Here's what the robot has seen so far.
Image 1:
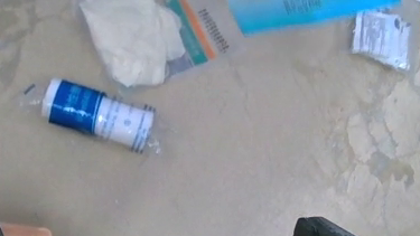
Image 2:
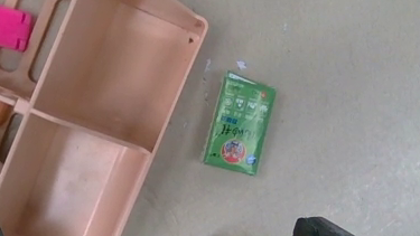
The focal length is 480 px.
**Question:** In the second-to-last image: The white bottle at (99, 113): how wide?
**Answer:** 3.3 centimetres

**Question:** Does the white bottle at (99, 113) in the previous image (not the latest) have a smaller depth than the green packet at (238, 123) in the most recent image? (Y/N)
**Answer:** N

